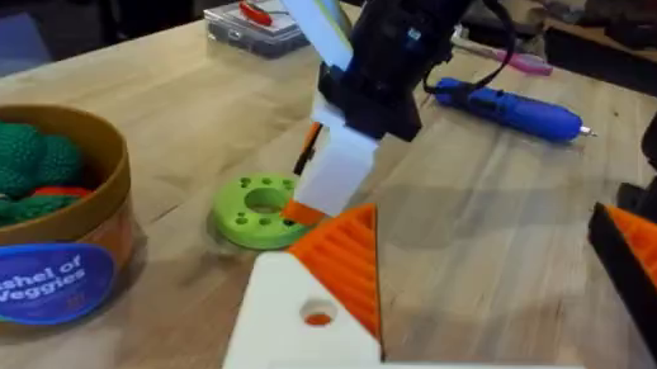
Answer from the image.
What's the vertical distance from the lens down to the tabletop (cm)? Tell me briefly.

The camera is 27.7 cm above the tabletop.

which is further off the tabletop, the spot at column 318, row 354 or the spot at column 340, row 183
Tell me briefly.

The one that's higher is the spot at column 318, row 354.

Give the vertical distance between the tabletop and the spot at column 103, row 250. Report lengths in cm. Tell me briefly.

The spot at column 103, row 250 is 5.5 cm above the tabletop.

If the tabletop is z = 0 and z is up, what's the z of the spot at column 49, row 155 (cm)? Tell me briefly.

Relative to the tabletop, the height of the spot at column 49, row 155 is 8.1 cm.

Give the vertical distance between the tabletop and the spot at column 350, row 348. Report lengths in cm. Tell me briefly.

The spot at column 350, row 348 is 21.0 cm above the tabletop.

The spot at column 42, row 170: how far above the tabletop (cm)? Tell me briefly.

Relative to the tabletop, the height of the spot at column 42, row 170 is 7.4 cm.

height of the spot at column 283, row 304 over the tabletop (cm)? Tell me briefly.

The spot at column 283, row 304 is 20.8 cm above the tabletop.

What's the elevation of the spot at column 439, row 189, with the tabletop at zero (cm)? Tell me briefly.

Relative to the tabletop, the height of the spot at column 439, row 189 is 0.0 cm.

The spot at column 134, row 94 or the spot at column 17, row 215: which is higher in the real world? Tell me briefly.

The one that's higher is the spot at column 17, row 215.

